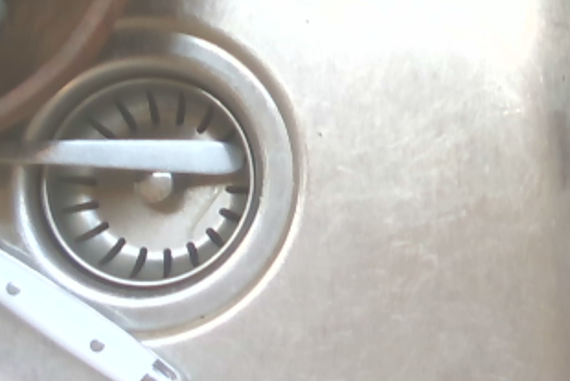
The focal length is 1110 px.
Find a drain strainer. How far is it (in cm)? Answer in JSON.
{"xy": [151, 230], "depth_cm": 40.5}
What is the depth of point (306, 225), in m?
0.399
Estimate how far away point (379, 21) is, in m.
0.407
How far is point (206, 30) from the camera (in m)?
0.403
